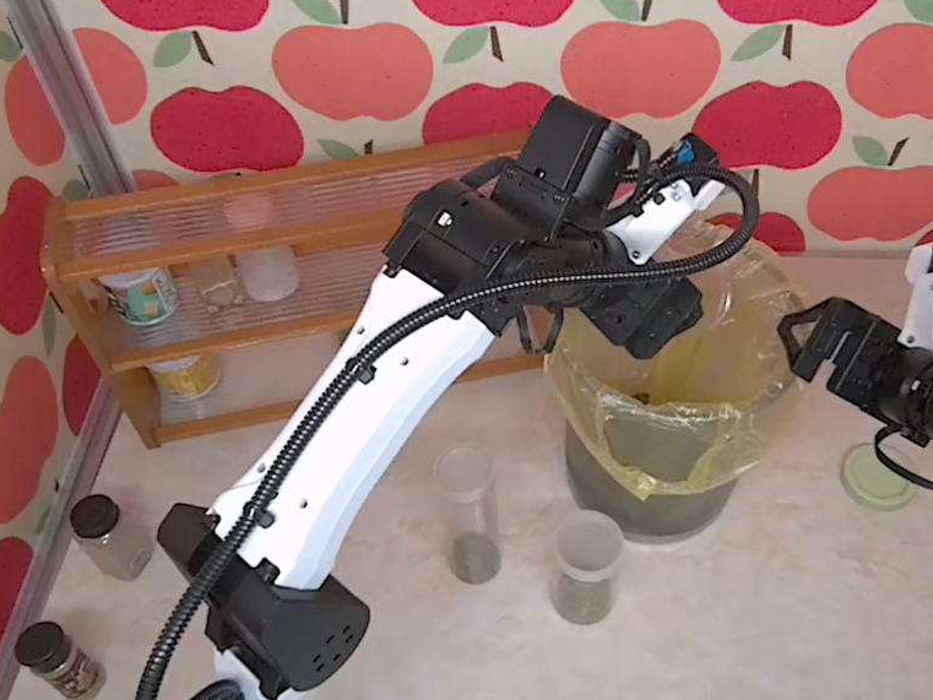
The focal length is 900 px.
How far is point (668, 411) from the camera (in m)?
0.742
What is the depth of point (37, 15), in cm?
96.6
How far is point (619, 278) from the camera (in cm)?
62.3
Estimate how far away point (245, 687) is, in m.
0.554
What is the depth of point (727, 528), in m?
0.976
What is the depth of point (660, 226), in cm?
62.9
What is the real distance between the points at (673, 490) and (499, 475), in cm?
26.1
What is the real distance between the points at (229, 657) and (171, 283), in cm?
51.3
